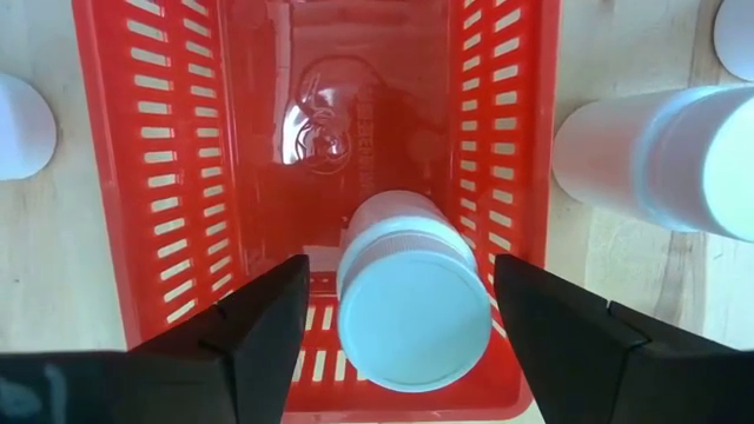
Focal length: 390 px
Give the sideways, vertical and forward/back distances from the fingertips to the basket seen at (x=154, y=177).

left 7.4 cm, up 2.5 cm, forward 1.1 cm

